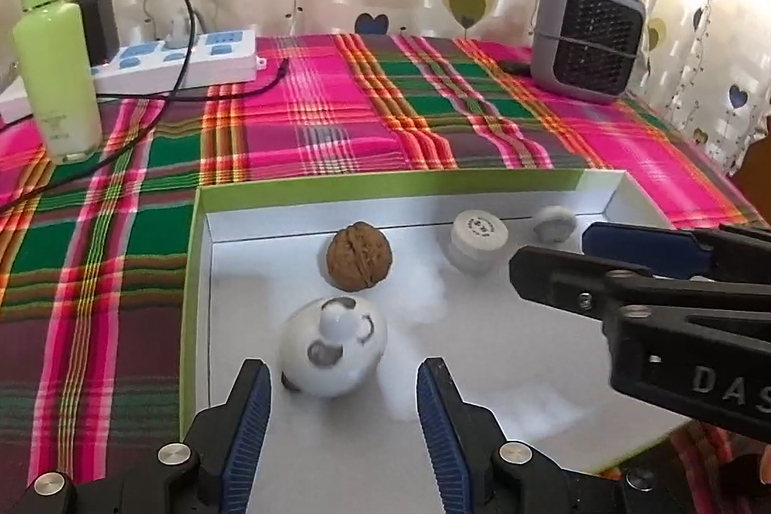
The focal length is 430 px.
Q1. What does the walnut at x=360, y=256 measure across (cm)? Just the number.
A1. 2.8

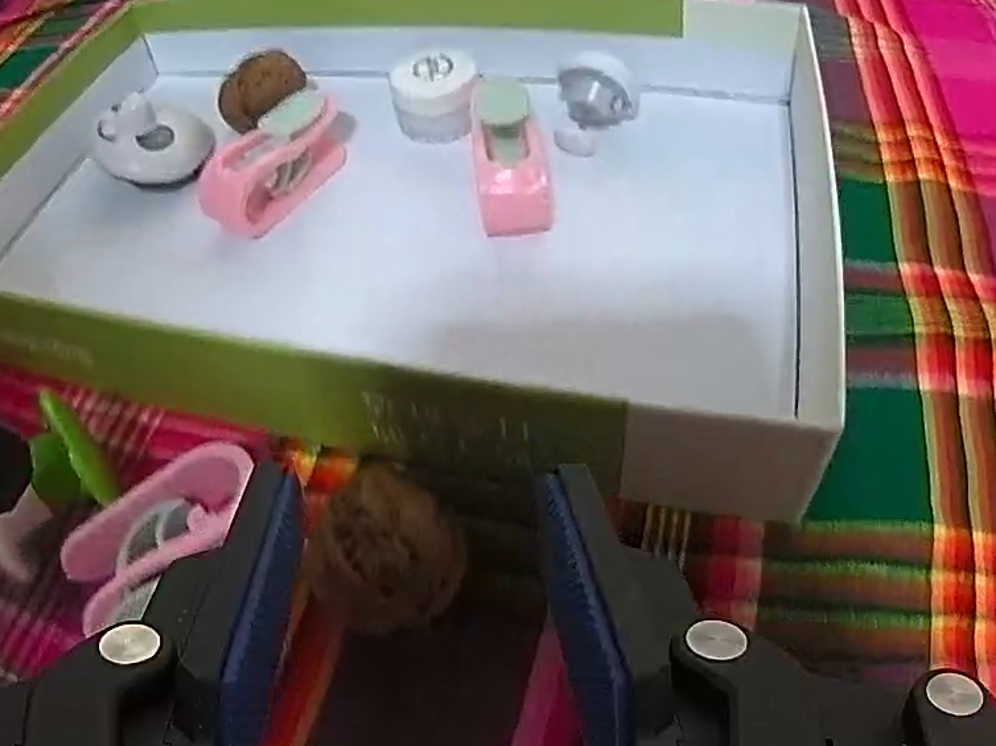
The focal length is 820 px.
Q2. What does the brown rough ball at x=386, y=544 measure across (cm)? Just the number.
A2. 2.8

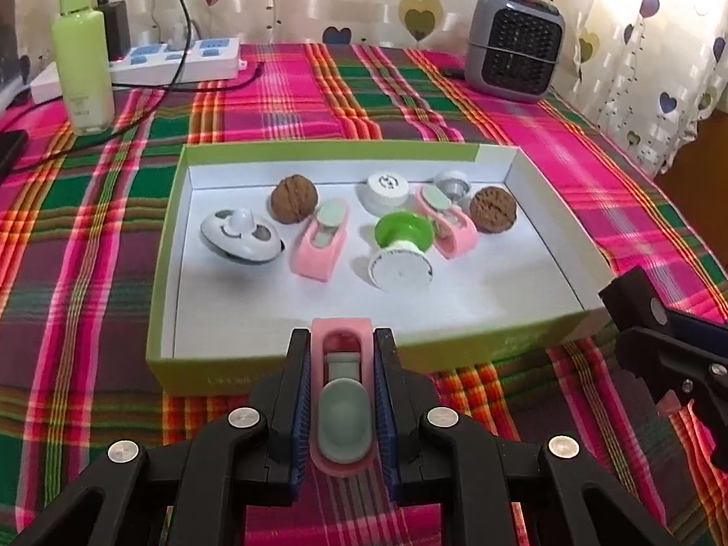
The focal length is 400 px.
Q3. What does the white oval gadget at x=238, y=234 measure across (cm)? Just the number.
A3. 2.7

